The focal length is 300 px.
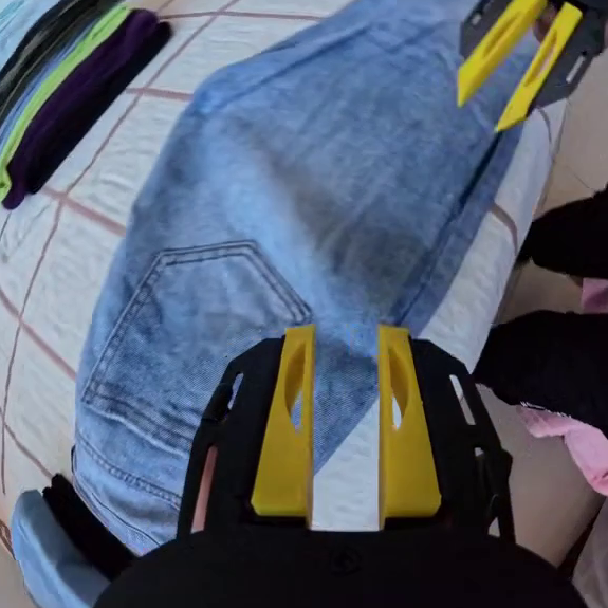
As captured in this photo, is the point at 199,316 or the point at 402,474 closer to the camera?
the point at 402,474

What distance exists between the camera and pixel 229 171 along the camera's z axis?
25.8 centimetres

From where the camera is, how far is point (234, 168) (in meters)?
0.26

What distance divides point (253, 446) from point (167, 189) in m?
0.27

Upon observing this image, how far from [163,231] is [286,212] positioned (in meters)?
0.12

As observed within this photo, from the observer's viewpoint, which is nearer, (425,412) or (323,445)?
(425,412)

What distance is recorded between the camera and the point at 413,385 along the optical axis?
0.09m

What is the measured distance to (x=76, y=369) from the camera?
0.985 feet

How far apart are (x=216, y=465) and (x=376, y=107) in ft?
1.00

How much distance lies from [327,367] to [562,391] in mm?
371

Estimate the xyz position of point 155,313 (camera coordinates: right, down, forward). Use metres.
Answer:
(-0.130, 0.006, 0.245)

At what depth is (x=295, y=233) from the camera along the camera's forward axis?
0.25m

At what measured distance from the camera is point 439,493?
0.185 ft

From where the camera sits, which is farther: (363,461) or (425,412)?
(363,461)

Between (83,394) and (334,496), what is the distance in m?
0.26

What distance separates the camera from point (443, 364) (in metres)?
0.10

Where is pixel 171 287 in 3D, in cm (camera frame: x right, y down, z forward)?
(-11.6, -1.6, 25.0)

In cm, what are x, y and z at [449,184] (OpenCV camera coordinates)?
(12.5, -10.8, 23.1)

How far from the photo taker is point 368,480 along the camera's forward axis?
0.24 metres

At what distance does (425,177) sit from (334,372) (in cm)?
18.5

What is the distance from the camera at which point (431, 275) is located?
236 millimetres
